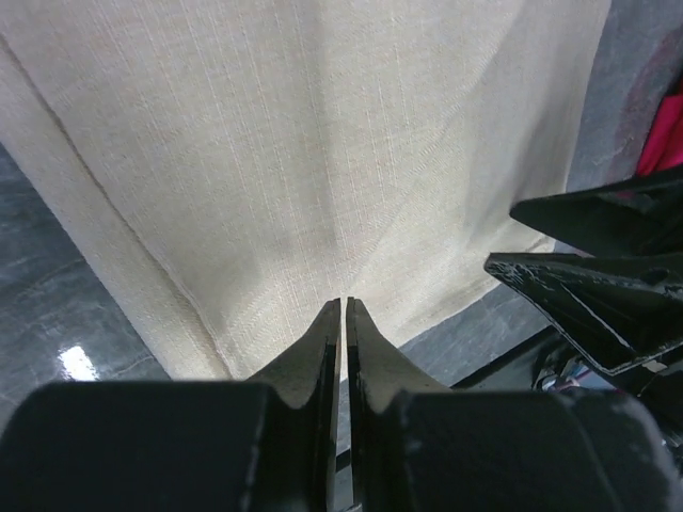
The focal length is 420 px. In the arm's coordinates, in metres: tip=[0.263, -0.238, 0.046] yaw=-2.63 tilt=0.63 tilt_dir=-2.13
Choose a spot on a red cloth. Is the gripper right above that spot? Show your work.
Red cloth: at (663, 152)
Where the gripper would land: (293, 258)
Gap right in the image ≈ 0.304 m
Gap up in the image ≈ -0.010 m, ignoring height (the point only appears above the landing spot because of the viewpoint)
Image right, in the arm's axes = (cos(yaw), sin(yaw)) = (cos(-2.63), sin(-2.63)) = (-0.872, -0.490)
Image up, in the arm's axes = (-sin(yaw), cos(yaw)) = (0.490, -0.872)
Move = gap right * image right + gap up * image up = 0.304 * (-0.872, -0.490) + (-0.010) * (0.490, -0.872) = (-0.270, -0.140) m
New position = tip + move = (0.263, -0.238) + (-0.270, -0.140) = (-0.007, -0.378) m
Distance to move = sqrt((-0.270)^2 + (-0.140)^2) = 0.304 m
Lined up (within 0.02 m)? 0.304 >= 0.02, so no
